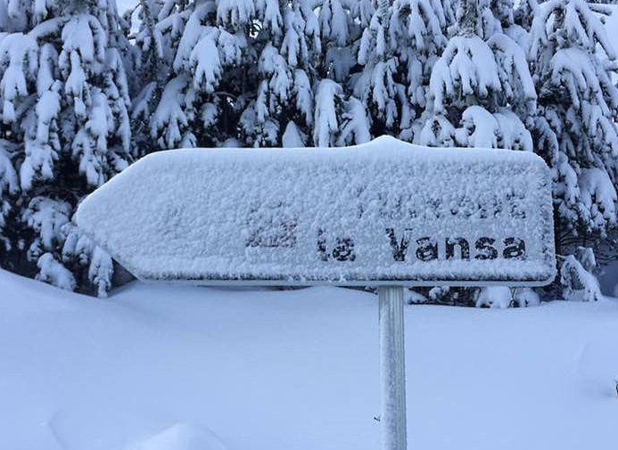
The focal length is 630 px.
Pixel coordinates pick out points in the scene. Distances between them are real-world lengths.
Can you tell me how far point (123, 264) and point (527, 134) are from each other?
5.84m

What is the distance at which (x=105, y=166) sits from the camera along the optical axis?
21.7ft

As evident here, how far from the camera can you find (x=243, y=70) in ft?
25.1

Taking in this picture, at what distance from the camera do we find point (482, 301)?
6.85m

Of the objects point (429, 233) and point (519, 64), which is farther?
point (519, 64)

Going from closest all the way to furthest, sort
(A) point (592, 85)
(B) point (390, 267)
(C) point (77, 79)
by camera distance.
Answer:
(B) point (390, 267), (C) point (77, 79), (A) point (592, 85)

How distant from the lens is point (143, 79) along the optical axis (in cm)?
797

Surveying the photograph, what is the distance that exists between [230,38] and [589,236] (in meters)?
4.99

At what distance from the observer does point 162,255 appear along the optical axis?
1.63 meters

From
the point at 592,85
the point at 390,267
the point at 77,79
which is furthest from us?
the point at 592,85

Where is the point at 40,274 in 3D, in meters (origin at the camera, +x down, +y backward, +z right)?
(0.49, -6.30, -2.66)

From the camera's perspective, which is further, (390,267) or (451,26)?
(451,26)

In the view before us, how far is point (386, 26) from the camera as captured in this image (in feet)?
24.7

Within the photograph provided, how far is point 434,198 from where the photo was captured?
1610 millimetres

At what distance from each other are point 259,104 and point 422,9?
2.26 meters

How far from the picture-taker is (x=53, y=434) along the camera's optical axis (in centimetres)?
370

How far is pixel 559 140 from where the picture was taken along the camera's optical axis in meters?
8.03

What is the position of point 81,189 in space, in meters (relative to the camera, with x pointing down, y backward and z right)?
(-0.38, -6.80, -2.44)

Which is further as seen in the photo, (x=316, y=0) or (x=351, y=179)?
(x=316, y=0)

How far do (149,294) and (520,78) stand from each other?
464cm

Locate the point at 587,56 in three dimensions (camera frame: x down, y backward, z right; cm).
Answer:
(-205, -771, 339)

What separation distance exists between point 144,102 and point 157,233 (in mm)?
6096

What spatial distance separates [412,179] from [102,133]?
542 cm
